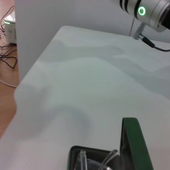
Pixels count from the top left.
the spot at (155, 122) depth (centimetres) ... 36
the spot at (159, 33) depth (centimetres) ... 67
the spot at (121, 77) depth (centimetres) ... 47
